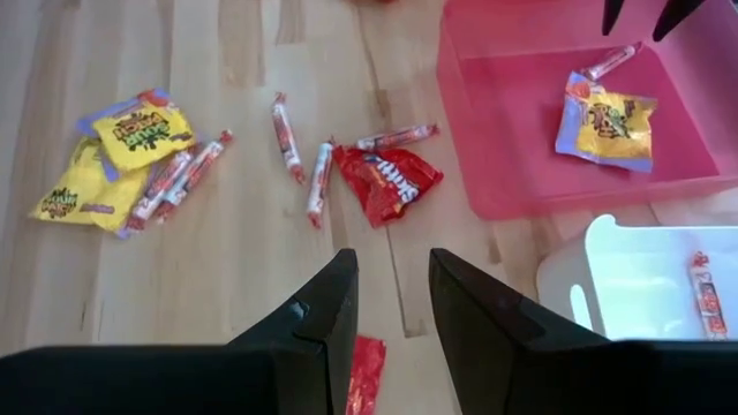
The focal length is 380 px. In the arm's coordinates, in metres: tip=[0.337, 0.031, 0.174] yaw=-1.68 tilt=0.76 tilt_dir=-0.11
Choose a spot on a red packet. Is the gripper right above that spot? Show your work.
Red packet: at (367, 375)
Spot straight below the gripper: (382, 326)
Error right in the picture ≈ -0.011 m
Error up in the picture ≈ -0.032 m
Picture right, in the arm's axes = (cos(yaw), sin(yaw)) = (cos(-1.68), sin(-1.68)) = (-0.109, -0.994)
Picture up, in the arm's axes = (-sin(yaw), cos(yaw)) = (0.994, -0.109)
Move = error right * picture right + error up * picture up = -0.011 * (-0.109, -0.994) + (-0.032) * (0.994, -0.109) = (-0.031, 0.014) m
Target = tip + move = (0.337, 0.031) + (-0.031, 0.014) = (0.306, 0.045) m
Length of the move = sqrt((-0.031)^2 + 0.014^2) = 0.034 m
Lined up (within 0.02 m)? 0.034 >= 0.02, so no
